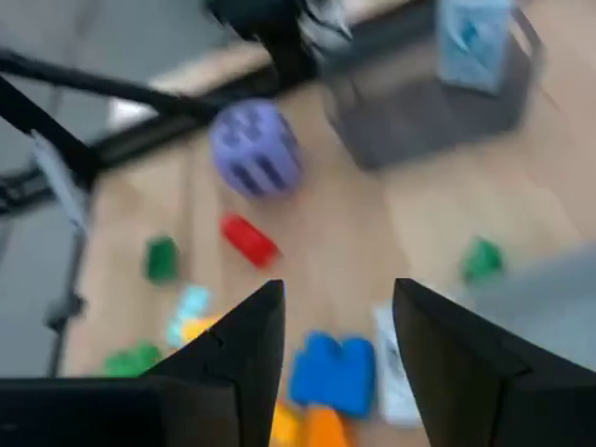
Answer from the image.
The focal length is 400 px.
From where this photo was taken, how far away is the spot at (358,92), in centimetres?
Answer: About 50.8 centimetres
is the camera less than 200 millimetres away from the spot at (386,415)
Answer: No
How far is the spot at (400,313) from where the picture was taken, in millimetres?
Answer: About 97 millimetres
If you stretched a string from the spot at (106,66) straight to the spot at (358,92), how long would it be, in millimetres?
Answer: About 2754 millimetres
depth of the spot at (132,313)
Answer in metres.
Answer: About 0.471 metres
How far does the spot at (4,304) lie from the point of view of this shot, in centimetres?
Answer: About 194.7 centimetres
